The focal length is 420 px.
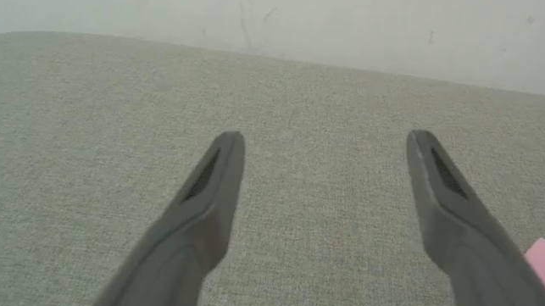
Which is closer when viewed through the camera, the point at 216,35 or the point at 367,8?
the point at 367,8

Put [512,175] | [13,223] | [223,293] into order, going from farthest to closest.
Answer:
[512,175], [13,223], [223,293]

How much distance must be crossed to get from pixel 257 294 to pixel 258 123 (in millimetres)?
149

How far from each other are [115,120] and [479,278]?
0.317 meters

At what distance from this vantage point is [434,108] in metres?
0.372

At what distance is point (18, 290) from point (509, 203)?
0.962 ft

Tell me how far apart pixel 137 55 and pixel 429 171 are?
0.415 metres

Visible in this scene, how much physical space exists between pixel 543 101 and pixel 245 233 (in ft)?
1.171

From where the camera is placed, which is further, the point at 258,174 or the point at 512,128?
the point at 512,128

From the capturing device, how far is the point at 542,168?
0.303 meters

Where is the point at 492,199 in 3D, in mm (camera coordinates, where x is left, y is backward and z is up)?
(-152, -274, -34)

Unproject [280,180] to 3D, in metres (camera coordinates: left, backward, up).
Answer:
(-0.006, -0.288, -0.018)

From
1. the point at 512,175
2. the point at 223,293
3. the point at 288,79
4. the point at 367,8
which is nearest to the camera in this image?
the point at 223,293

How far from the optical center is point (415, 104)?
0.380 metres

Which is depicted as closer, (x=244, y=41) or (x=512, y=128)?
(x=512, y=128)

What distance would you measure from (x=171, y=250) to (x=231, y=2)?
55.2cm

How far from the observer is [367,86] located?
1.331 feet

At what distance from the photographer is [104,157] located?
12.13 inches

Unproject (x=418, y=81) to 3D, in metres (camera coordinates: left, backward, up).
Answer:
(-0.155, -0.424, 0.076)

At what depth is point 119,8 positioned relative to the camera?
2.046 feet

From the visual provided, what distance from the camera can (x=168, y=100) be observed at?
0.366 m

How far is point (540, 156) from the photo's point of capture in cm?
31.6

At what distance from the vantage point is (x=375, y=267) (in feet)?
0.773
